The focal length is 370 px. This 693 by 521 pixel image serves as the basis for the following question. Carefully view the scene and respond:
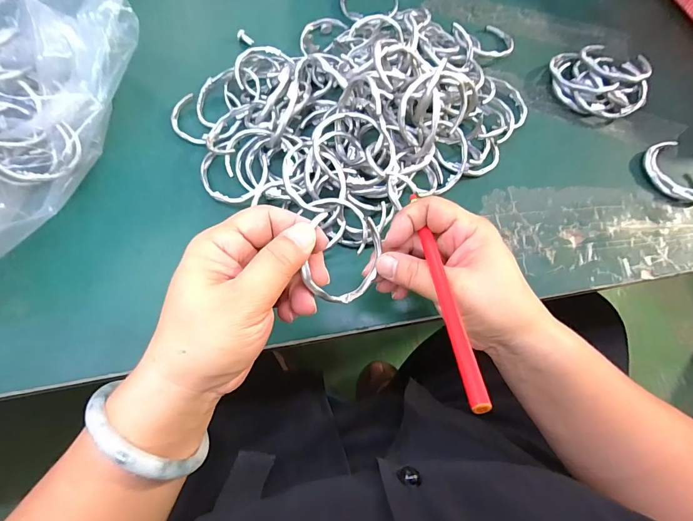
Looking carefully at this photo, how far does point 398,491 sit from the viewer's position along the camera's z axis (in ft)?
0.60

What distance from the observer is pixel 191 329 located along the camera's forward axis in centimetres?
17.5

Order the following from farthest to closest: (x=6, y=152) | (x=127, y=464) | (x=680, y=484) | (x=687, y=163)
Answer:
(x=687, y=163) > (x=6, y=152) > (x=680, y=484) > (x=127, y=464)

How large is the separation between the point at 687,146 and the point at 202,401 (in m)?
0.48

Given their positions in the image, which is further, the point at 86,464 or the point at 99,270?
the point at 99,270

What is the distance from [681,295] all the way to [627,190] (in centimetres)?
101.8

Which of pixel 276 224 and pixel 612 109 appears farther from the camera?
pixel 612 109

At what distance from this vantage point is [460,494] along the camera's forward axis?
0.590 ft

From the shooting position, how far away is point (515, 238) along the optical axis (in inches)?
12.72

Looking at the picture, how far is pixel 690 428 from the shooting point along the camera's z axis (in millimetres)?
239

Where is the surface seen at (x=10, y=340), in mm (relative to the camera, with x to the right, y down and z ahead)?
(-257, 62, 281)

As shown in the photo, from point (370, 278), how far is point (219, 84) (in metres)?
0.26

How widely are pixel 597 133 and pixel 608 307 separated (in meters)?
0.24

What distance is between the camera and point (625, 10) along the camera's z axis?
42.8 cm

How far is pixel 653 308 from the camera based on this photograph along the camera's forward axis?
1.05 meters

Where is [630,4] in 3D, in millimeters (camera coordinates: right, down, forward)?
(332, -300, 430)

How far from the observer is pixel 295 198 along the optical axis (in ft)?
0.94

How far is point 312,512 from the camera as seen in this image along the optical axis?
7.25 inches

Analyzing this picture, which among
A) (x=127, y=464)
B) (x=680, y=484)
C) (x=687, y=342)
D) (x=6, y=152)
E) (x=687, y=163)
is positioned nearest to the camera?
(x=127, y=464)

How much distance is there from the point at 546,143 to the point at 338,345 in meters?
0.72

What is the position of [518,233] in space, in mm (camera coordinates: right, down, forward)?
(152, -23, 325)

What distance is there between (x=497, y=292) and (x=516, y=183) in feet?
0.55

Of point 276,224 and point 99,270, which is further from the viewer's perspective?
point 99,270
